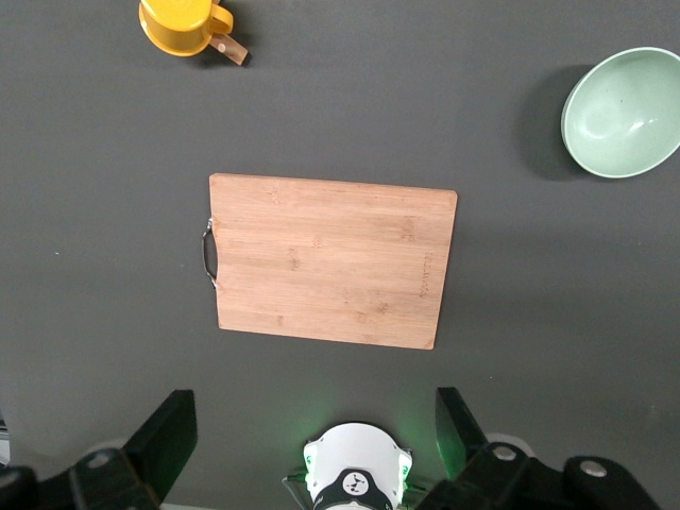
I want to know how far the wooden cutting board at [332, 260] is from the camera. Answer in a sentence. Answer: The wooden cutting board at [332, 260] sits 57.7 cm from the camera.
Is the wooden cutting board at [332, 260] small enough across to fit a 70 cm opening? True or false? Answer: True
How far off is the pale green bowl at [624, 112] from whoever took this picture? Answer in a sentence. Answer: The pale green bowl at [624, 112] lies at roughly 48.7 cm from the camera.
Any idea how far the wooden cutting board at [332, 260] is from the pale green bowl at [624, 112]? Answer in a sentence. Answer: Going straight from the wooden cutting board at [332, 260] to the pale green bowl at [624, 112] covers 40.4 cm.
